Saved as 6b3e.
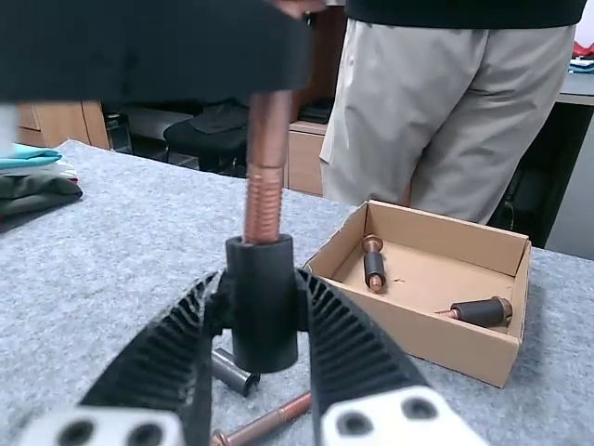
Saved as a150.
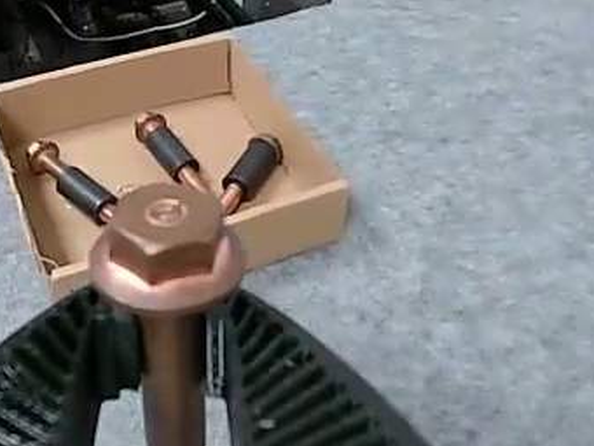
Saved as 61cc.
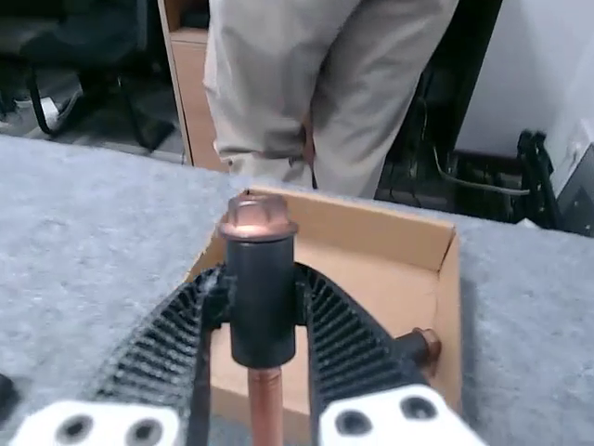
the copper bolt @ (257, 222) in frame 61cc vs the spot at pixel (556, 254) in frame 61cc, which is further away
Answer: The spot at pixel (556, 254) in frame 61cc
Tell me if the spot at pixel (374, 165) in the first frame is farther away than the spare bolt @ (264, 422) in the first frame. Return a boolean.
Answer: True
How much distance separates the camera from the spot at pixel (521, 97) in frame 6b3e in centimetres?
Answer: ~61.7 cm
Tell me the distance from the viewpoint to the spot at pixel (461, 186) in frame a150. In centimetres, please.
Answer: ~46.3 cm
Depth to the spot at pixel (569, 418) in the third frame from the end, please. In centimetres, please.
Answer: ~25.4 cm
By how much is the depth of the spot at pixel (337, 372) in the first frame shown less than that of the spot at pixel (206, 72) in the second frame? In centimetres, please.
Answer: 38.3 cm
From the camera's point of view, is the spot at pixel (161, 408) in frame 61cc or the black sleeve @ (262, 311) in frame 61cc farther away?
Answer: The black sleeve @ (262, 311) in frame 61cc
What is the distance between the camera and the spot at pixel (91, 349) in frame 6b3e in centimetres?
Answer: ~31.0 cm
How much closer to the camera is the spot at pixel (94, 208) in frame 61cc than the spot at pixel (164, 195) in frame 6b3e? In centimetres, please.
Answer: 17.8 cm
